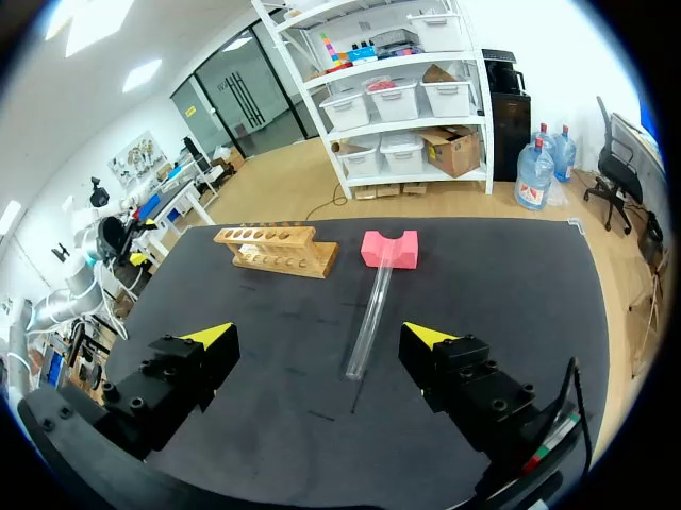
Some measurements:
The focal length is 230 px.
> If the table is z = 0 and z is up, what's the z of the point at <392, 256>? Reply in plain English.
It's 1.9 centimetres up.
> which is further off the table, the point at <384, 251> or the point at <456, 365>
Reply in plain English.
The point at <456, 365> is higher.
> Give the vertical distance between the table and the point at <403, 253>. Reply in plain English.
It's 3.4 centimetres up.
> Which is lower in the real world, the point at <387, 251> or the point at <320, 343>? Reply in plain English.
It's the point at <320, 343>.
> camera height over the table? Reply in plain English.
It's 28.0 centimetres up.
